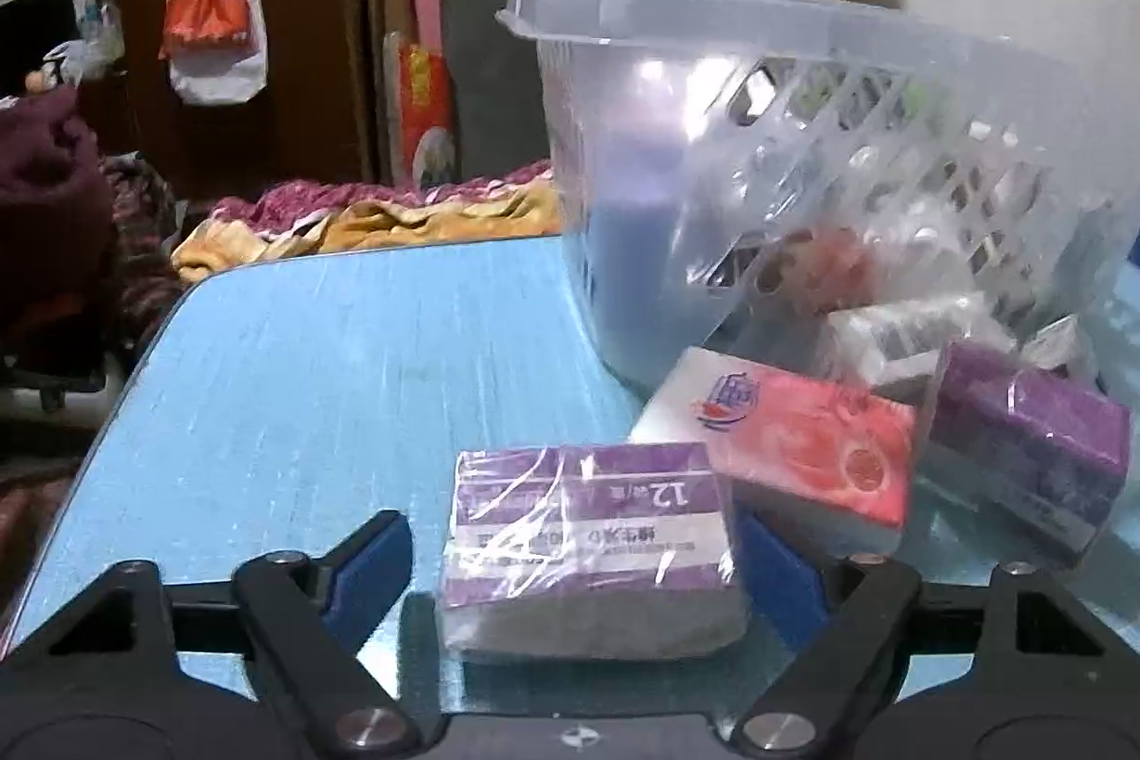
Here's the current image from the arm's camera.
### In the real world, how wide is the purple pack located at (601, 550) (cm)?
I'd say 5.5 cm.

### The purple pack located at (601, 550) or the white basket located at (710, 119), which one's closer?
The purple pack, by the look of it.

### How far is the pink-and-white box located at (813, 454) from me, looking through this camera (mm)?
Around 165 mm.

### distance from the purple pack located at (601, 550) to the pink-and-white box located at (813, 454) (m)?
Close to 0.068 m.

